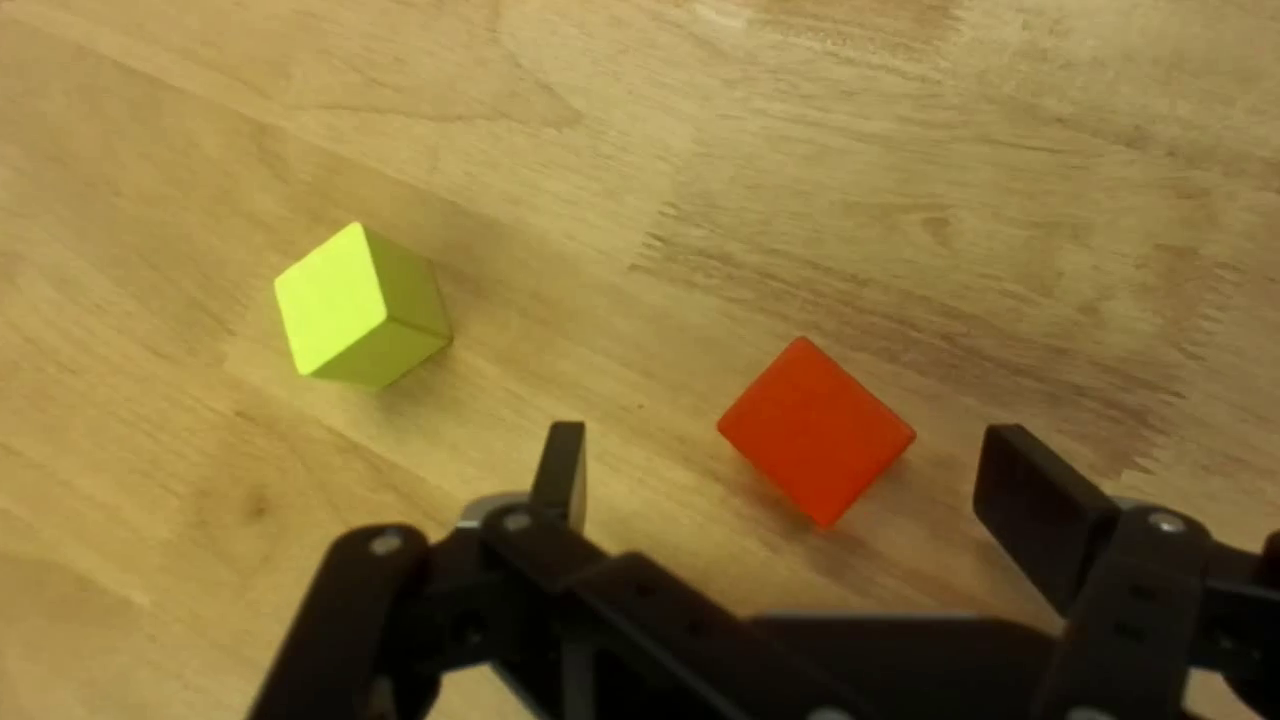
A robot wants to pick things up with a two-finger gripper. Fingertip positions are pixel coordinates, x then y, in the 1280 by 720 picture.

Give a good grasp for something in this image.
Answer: [[326, 425], [449, 210]]

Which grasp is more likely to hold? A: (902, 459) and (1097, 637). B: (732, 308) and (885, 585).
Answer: B

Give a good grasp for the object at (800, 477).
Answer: [[731, 361], [900, 515]]

